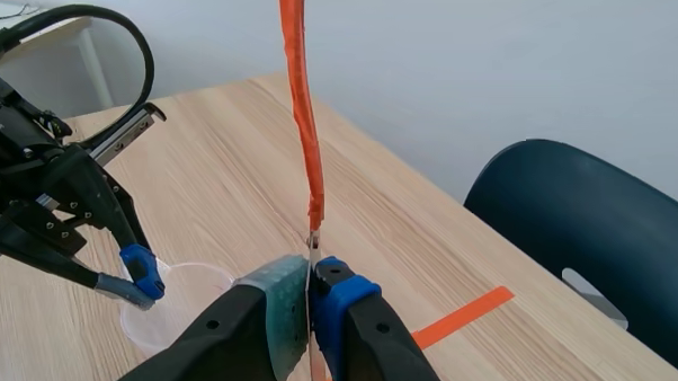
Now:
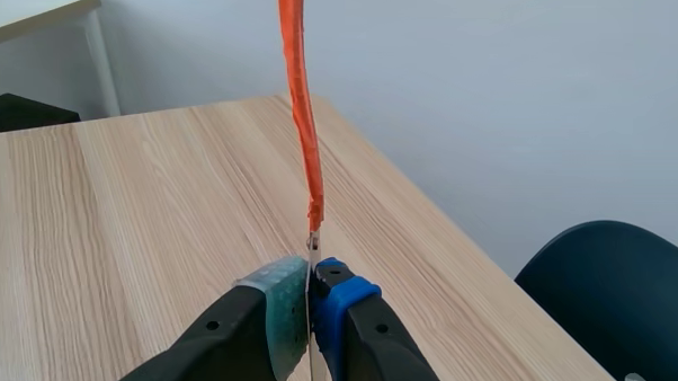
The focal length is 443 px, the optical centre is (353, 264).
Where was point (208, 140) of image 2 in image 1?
[191, 119]
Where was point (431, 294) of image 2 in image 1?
[382, 215]
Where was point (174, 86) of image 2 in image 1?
[163, 89]
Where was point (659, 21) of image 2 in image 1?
out of view
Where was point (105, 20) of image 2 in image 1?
[96, 36]
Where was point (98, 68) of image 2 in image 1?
[94, 81]
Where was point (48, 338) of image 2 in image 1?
hidden
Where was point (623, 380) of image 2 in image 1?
[561, 275]
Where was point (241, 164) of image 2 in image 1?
[220, 135]
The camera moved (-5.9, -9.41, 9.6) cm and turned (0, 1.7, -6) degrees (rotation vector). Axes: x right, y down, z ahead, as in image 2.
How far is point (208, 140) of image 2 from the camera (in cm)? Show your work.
Same point in image 1: (191, 119)
Lens distortion: small
Corrected for the turn = (191, 119) rotated by (0, -1.7, 6) degrees = (192, 100)
Shift in y = 100 − 140 = -40 px
Pixels from centre = 100 − 264 = -164 px
Depth = (focal length × move down − pixels from centre × move ahead) / shift = (443 × (-9.41) − (-164) × 9.6) / (-40) = (-4168.63 − (-1574.4)) / (-40) = -2594.23 / (-40) = 64.9 cm
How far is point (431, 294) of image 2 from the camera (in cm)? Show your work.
Same point in image 1: (382, 215)
Lens distortion: small
Corrected for the turn = (382, 215) rotated by (0, -1.7, 6) degrees = (374, 218)
Shift in y = 218 − 294 = -76 px
Pixels from centre = 218 − 264 = -46 px
Depth = (focal length × move down − pixels from centre × move ahead) / shift = (443 × (-9.41) − (-46) × 9.6) / (-76) = (-4168.63 − (-441.6)) / (-76) = -3727.03 / (-76) = 49.0 cm
